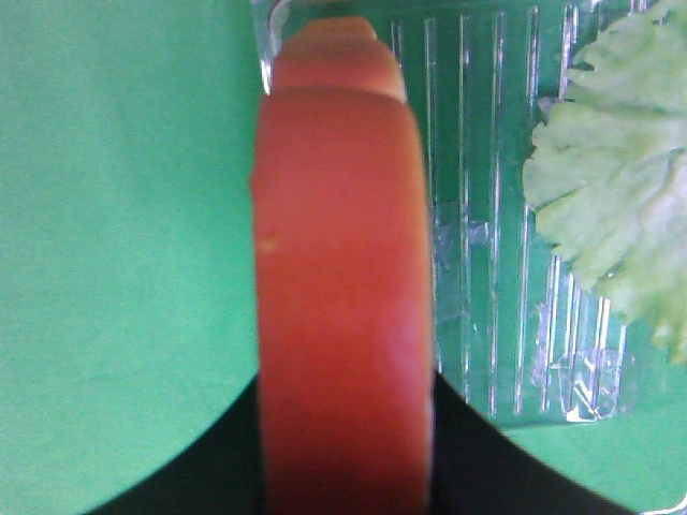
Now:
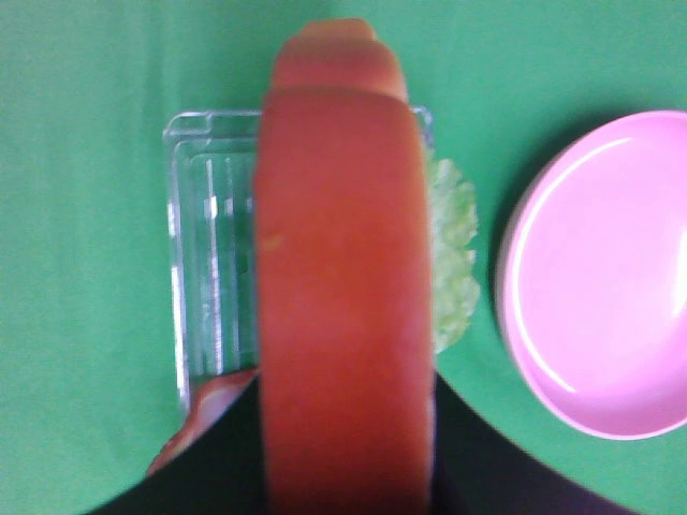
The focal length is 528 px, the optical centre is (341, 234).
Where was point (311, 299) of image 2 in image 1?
moved
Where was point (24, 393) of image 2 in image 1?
[99, 375]
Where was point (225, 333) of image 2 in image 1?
hidden
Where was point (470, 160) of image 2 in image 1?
out of view
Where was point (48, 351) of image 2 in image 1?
[124, 324]
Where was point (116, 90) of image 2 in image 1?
out of view
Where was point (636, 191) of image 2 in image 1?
out of view
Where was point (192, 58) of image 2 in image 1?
out of view
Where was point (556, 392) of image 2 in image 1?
out of view
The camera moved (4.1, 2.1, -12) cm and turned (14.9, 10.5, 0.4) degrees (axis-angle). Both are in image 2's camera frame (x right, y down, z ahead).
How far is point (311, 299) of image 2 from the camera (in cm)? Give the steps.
Match in image 1: it moved, so can't triangulate
Depth by eye: about 5.7 cm
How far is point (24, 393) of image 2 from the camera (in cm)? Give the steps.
Match in image 1: (99, 375)
Lens distortion: small
Without the rotation = (99, 375) rotated by (-14.9, -10.5, -0.4) degrees = (-70, 569)
Disparity in y = 569 - 393 = 176 px
Pixels from centre = 569 - 234 = 335 px
Depth = (focal length * move down - pixels from centre * move ahead) / disparity = (528 * 2.1 - 335 * (-12)) / 176 = (1108.8 - (-4020)) / 176 = 5128.8 / 176 = 29.1 cm
